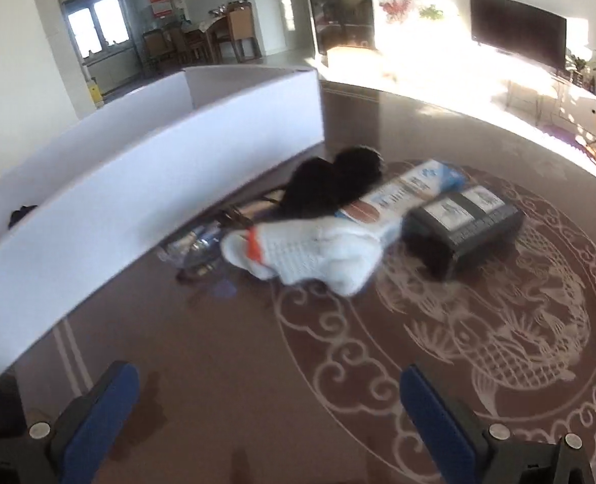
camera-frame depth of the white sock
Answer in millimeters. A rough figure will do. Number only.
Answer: 203
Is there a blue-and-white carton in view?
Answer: yep
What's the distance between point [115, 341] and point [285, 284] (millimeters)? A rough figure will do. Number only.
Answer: 142
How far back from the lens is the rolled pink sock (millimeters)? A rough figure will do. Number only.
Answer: can't see any rolled pink sock
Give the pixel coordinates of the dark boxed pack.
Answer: [464, 224]
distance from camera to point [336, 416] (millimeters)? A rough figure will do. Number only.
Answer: 155
